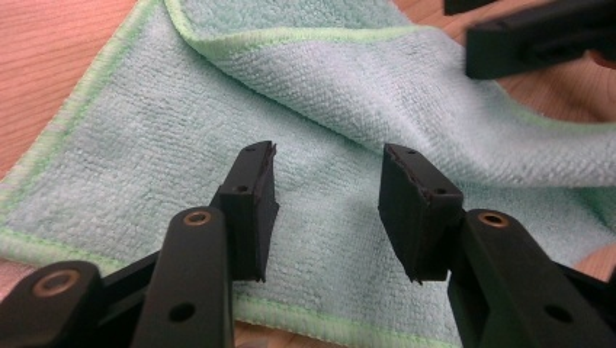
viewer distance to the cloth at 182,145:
10.3 cm
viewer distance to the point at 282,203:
11.2 cm
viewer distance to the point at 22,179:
9.0 cm
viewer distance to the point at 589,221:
13.4 cm
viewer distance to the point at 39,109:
9.9 cm
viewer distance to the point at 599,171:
13.3 cm
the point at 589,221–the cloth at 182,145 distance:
16.7 cm
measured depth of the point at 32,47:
10.6 cm
